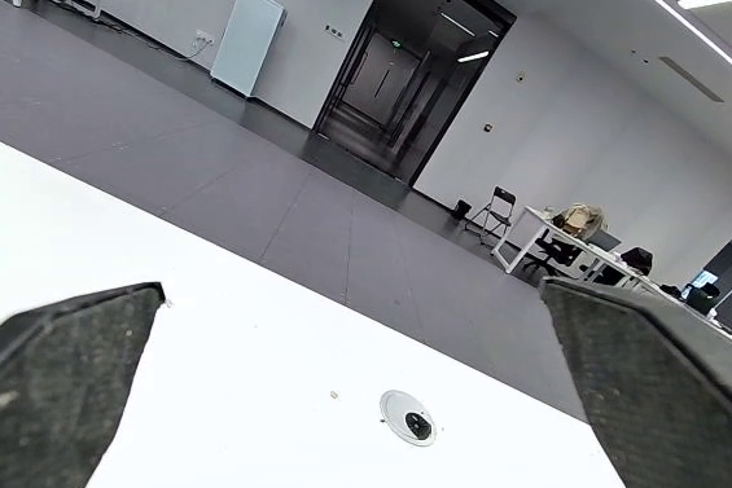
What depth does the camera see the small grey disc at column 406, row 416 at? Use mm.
364
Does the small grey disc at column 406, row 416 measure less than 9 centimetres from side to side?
yes
